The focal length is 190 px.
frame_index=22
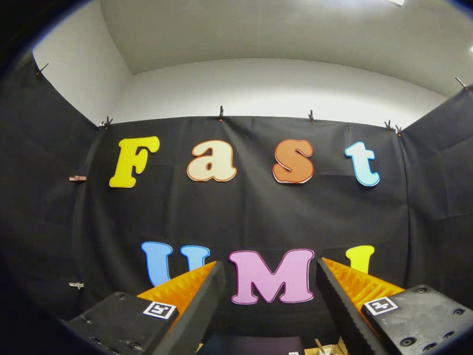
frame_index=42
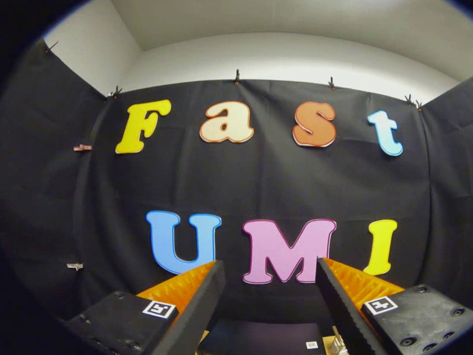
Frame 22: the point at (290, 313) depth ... 0.587 m
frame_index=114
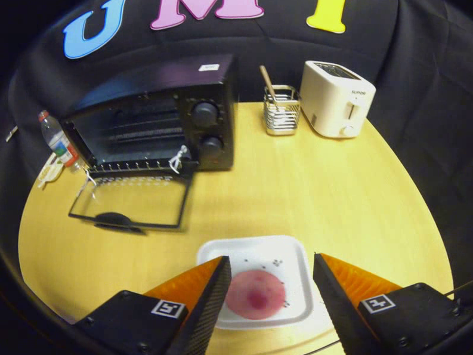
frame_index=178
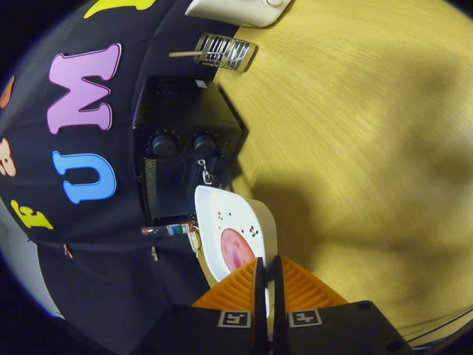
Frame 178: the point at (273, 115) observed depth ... 0.260 m
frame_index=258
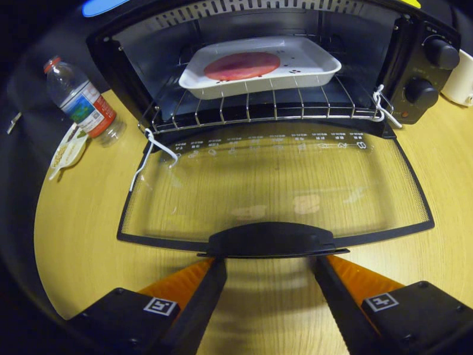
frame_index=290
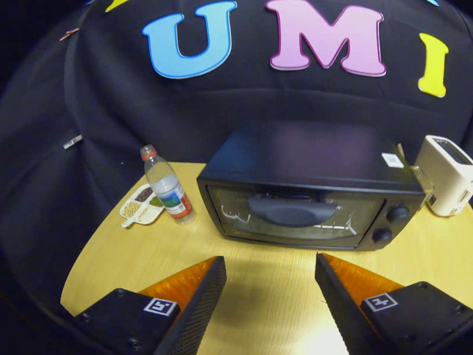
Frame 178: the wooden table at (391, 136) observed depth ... 0.134 m
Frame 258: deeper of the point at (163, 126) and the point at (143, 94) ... The point at (163, 126)
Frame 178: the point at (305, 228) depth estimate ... 0.242 m
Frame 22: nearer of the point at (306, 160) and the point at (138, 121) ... The point at (306, 160)
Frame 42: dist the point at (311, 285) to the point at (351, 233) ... 0.287 m
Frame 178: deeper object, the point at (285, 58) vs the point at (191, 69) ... The point at (191, 69)
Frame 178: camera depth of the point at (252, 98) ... 0.293 m
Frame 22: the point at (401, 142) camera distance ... 0.782 m
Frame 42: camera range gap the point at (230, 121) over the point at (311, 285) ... 0.191 m
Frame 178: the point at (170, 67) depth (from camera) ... 0.496 m
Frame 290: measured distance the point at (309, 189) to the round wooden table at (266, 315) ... 0.249 m
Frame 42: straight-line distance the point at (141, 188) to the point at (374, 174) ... 0.992 m
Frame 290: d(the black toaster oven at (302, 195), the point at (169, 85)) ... 0.654 m
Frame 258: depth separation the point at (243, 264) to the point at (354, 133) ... 0.031 m
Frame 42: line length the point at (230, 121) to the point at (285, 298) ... 0.854 m
